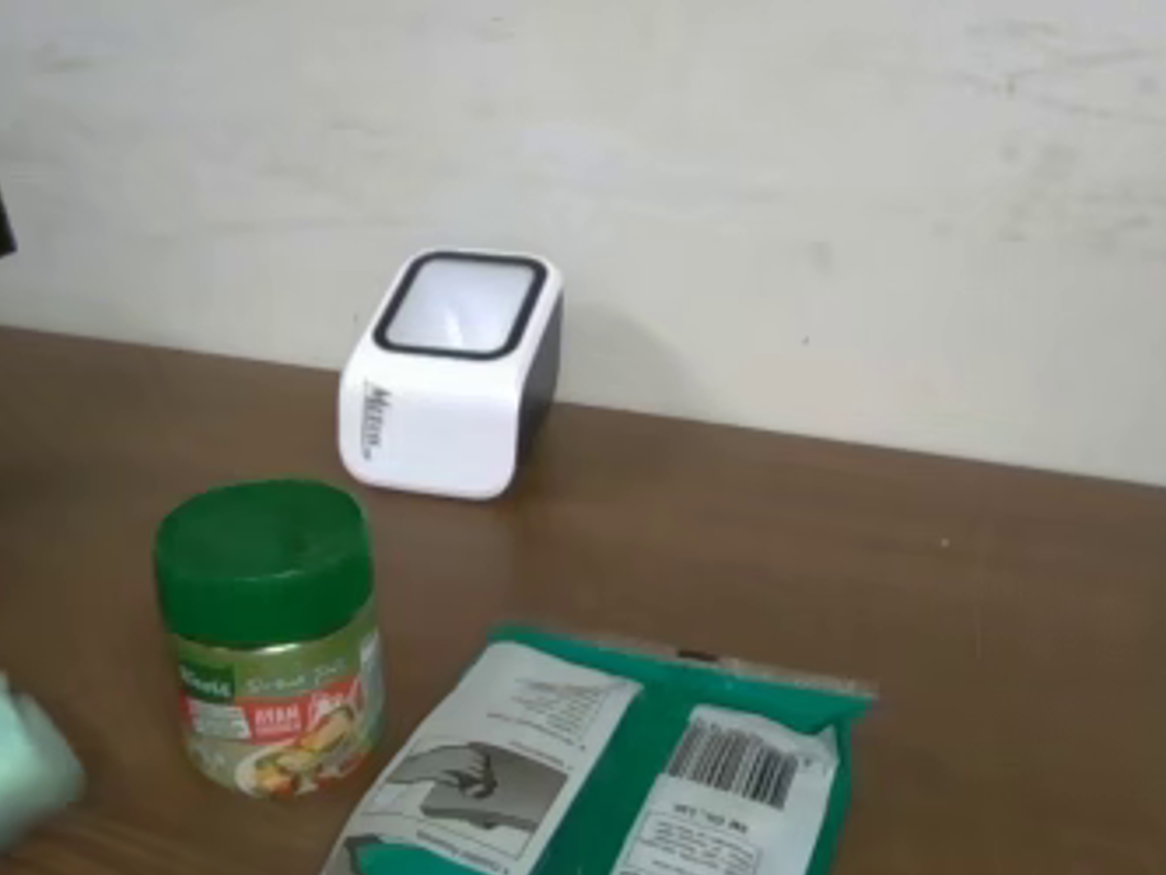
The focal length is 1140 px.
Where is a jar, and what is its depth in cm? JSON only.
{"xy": [260, 547], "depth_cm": 33.8}
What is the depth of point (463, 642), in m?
0.45
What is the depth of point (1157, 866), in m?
0.34
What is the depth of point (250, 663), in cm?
33.4
